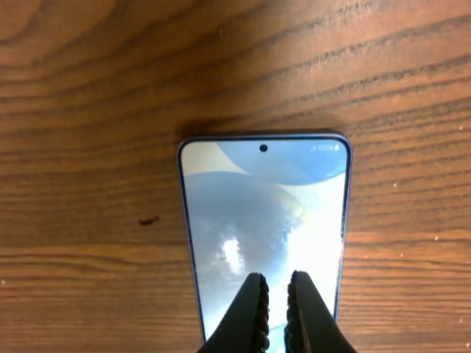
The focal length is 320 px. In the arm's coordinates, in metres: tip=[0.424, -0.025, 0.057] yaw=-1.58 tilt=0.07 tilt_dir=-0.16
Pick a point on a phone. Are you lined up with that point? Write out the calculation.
Phone: at (265, 181)
Spot straight below the gripper: (264, 208)
Error right in the image ≈ 0.000 m
Error up in the image ≈ 0.011 m
Image right, in the arm's axes = (cos(yaw), sin(yaw)) = (cos(-1.58), sin(-1.58)) = (-0.009, -1.000)
Image up, in the arm's axes = (-sin(yaw), cos(yaw)) = (1.000, -0.009)
Move = error right · image right + error up · image up = 0.000 · (-0.009, -1.000) + 0.011 · (1.000, -0.009) = (0.011, 0.000) m
Target = tip + move = (0.424, -0.025) + (0.011, 0.000) = (0.435, -0.025) m
Length of the move = √(0.011² + 0.000²) = 0.011 m
Lined up (within 0.02 m)? 0.011 < 0.02, so yes
